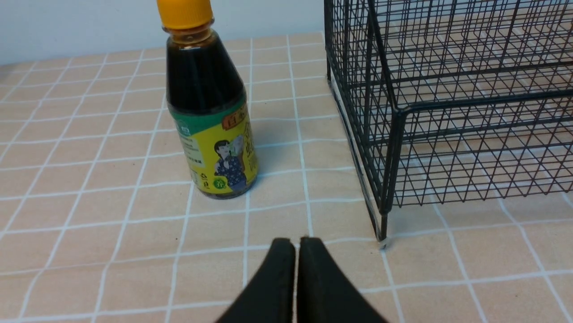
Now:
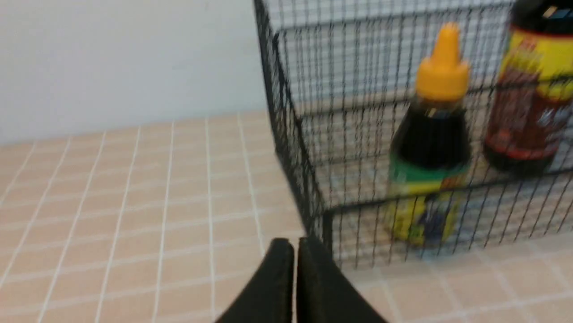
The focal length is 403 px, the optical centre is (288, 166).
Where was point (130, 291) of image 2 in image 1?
[156, 209]
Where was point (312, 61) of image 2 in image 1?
out of view
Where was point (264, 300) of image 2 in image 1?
on the gripper
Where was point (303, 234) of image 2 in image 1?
[355, 165]
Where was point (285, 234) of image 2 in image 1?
[334, 164]
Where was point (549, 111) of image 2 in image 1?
out of view
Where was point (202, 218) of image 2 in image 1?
hidden
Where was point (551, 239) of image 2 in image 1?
out of view
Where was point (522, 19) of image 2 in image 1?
out of view
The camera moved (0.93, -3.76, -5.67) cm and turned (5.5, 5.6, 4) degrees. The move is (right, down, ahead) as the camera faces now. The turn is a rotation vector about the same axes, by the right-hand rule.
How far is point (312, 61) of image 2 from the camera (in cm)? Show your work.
Same point in image 1: out of view, so can't triangulate
Depth ≈ 59.3 cm
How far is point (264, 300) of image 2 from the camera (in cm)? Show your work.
Same point in image 1: it moves with the camera, so can't triangulate
Depth ≈ 8.1 cm
